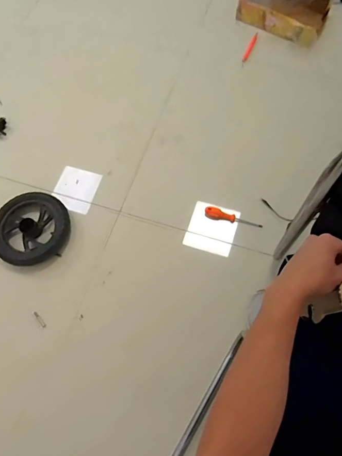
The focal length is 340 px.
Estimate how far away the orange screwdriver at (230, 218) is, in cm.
120.2
